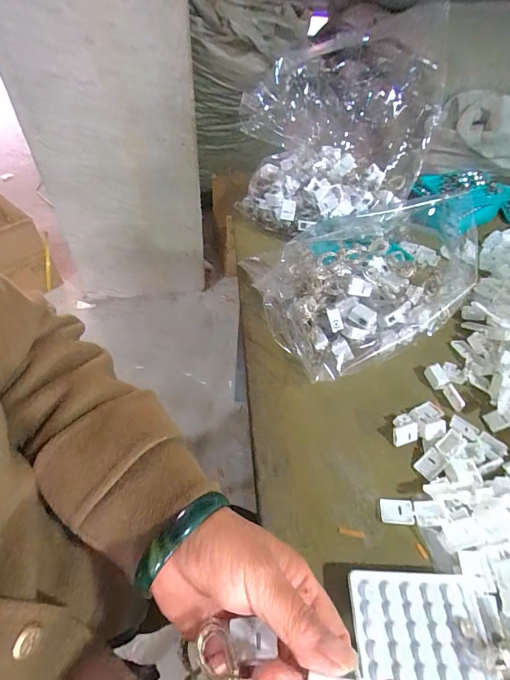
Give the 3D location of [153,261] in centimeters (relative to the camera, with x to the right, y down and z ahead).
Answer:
(-34.5, -26.6, 124.1)

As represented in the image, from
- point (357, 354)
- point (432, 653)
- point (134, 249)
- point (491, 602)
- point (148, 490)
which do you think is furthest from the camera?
point (134, 249)

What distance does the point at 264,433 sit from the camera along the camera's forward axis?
36.8 cm

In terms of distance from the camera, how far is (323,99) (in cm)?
49.1

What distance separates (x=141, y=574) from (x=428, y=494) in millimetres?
249

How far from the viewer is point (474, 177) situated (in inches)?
23.78

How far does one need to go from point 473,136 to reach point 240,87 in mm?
1004

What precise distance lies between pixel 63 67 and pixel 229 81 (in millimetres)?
500

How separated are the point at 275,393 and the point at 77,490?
21.9cm

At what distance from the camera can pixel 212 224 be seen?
1440mm

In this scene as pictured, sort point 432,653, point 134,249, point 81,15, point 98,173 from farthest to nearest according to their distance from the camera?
1. point 134,249
2. point 98,173
3. point 81,15
4. point 432,653

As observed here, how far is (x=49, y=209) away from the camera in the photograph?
1.630 meters

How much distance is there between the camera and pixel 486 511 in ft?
1.020

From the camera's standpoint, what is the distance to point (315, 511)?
32.4cm

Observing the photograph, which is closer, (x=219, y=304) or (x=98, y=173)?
(x=98, y=173)

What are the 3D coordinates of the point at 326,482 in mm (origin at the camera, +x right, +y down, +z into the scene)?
(66, 132, 339)

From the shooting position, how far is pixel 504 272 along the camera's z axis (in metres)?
0.522

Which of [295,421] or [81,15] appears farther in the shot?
[81,15]

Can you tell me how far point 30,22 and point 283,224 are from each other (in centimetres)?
68.7

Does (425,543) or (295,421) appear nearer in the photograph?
(425,543)

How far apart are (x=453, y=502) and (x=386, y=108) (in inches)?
18.64

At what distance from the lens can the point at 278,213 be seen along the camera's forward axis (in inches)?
20.86

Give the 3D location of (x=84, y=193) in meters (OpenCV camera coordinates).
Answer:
(-0.487, -0.418, 1.047)
